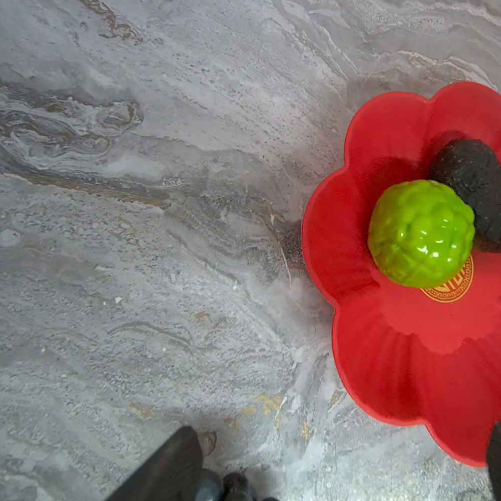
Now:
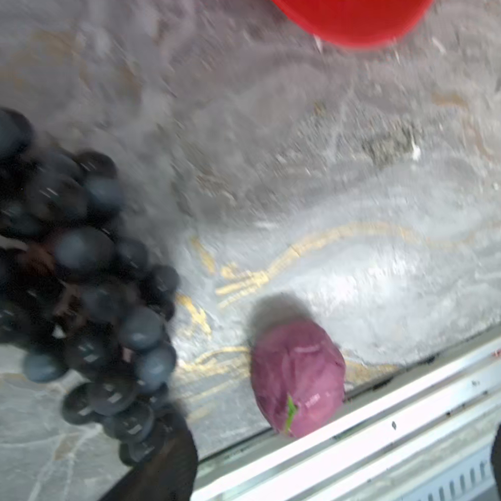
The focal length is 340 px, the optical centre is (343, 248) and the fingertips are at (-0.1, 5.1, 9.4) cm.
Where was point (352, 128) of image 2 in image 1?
[450, 481]
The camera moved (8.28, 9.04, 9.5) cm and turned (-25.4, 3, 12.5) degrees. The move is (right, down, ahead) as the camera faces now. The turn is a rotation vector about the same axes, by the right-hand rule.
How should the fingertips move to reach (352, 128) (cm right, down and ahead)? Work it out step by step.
Same point in image 1: (450, 481)
Lens distortion: small, but non-square pixels can throw off triangulation
Depth ~ 21.5 cm
Right of the camera ~ 0.6 cm
Down from the camera ~ -7.1 cm
Offset = (right, down, depth) - fingertips = (0.6, -7.1, 21.5) - (-0.1, 5.1, 9.4) = (0.7, -12.2, 12.1) cm
Between the fingers? no
